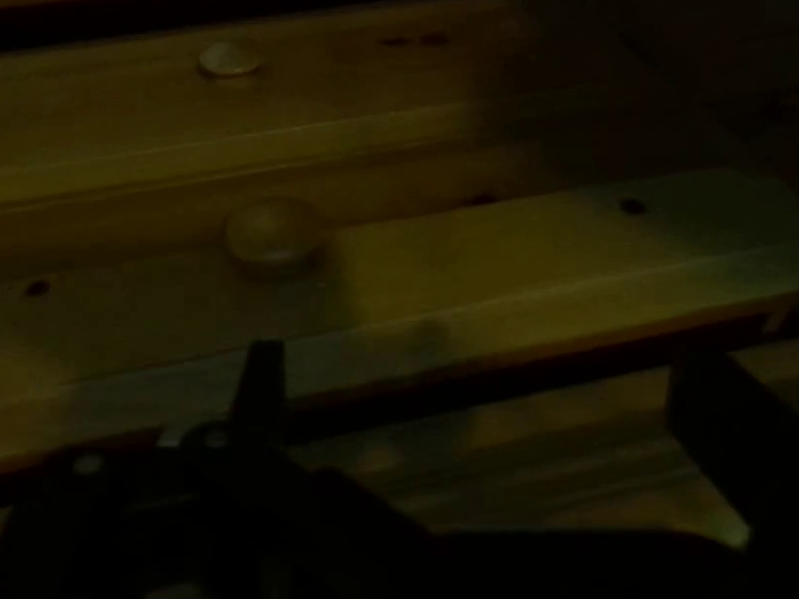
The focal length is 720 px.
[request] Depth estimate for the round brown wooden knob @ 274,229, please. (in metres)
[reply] 0.326 metres
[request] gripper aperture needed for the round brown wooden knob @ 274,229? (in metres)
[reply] 0.046 metres
